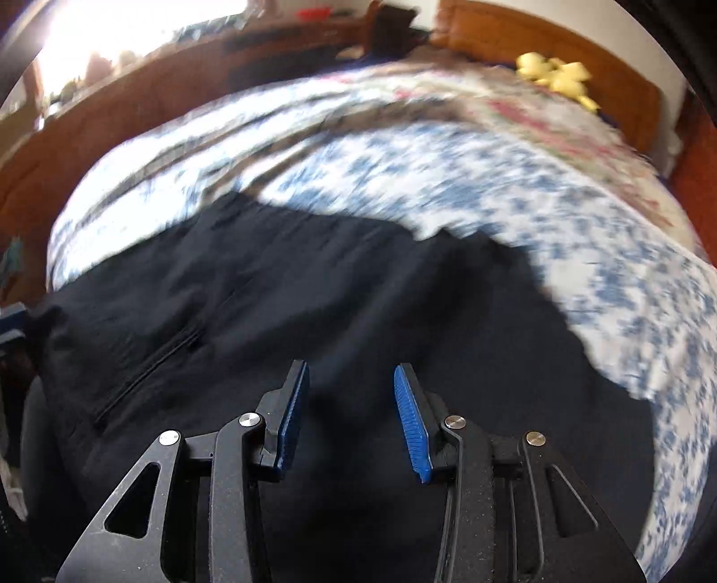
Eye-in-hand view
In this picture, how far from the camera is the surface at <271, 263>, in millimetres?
188 millimetres.
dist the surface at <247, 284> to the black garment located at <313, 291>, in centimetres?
4.8 centimetres.
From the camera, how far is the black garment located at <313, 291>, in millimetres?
166 millimetres.
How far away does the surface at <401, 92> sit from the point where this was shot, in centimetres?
56.7 centimetres.
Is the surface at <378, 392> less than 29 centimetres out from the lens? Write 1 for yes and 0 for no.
1
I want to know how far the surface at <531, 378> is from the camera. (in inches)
4.6 inches.
